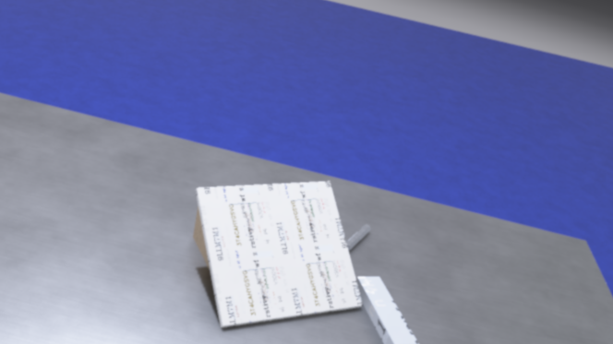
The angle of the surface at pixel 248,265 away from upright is 56 deg.
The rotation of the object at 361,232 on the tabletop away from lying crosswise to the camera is 60 deg.
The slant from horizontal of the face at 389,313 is 0 deg.
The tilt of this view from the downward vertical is 62 deg.
